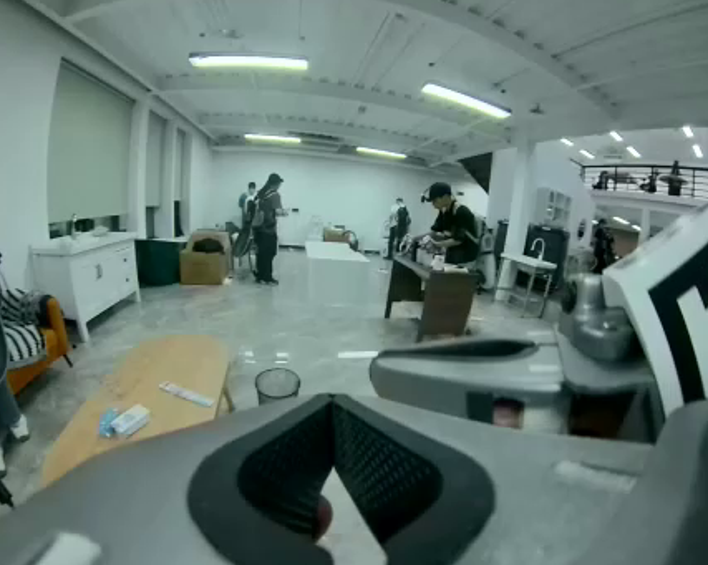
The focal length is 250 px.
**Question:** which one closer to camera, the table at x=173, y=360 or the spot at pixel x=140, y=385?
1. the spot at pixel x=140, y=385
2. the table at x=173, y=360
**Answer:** 1

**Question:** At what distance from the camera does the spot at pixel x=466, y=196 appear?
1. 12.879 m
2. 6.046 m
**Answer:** 2

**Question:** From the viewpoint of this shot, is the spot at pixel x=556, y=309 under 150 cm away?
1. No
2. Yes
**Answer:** 1

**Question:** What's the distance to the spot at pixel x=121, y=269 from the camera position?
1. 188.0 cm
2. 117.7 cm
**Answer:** 1

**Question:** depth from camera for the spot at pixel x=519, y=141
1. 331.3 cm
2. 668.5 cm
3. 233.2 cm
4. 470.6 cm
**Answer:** 1

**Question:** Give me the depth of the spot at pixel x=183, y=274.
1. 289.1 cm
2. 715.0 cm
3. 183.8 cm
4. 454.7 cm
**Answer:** 1

